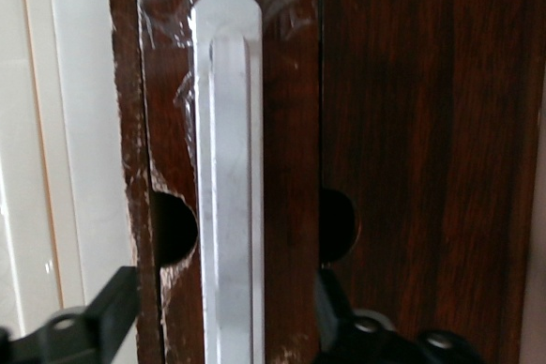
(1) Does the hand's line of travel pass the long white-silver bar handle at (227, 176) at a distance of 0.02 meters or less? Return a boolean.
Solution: False
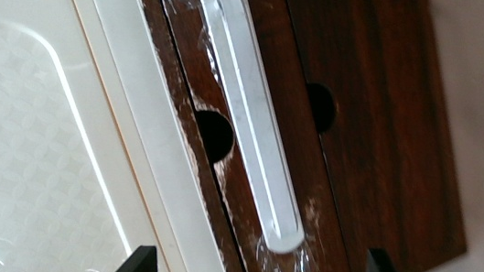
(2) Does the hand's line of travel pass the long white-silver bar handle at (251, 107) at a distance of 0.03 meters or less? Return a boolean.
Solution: False
